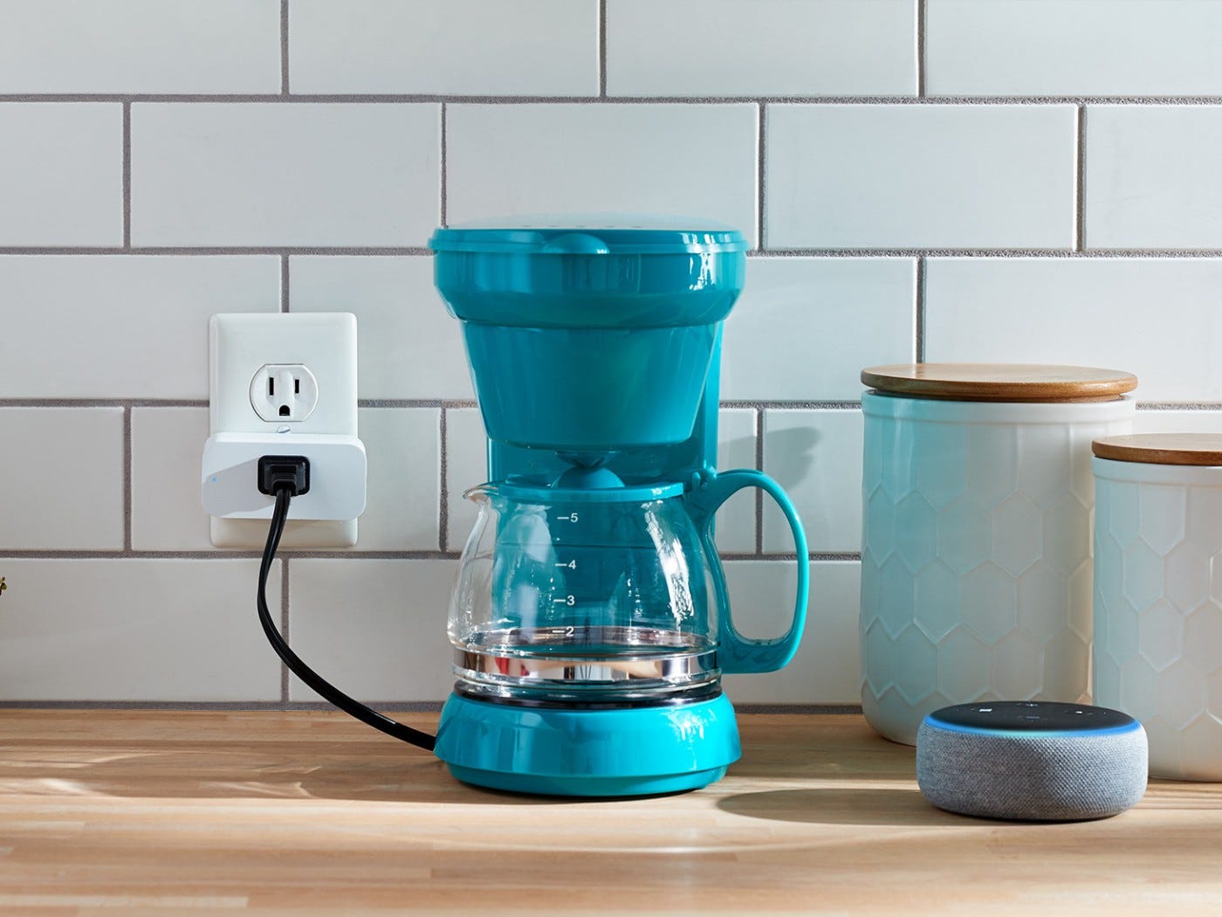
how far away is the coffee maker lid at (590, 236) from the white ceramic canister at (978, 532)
Around 240 mm
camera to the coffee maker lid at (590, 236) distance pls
Around 935 mm
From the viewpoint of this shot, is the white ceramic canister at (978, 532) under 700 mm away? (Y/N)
N
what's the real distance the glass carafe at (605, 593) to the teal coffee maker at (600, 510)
Around 39 mm
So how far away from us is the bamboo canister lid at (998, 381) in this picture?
Around 1021 mm
